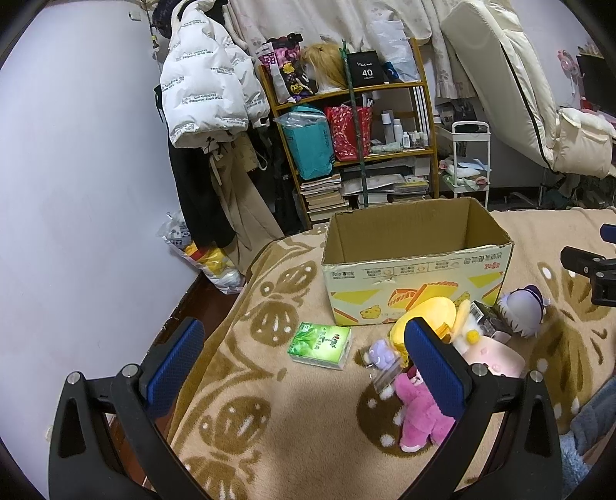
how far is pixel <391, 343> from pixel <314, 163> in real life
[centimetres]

90.0 cm

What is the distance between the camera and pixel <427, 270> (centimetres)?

24.9 cm

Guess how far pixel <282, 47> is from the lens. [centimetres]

70.4 cm

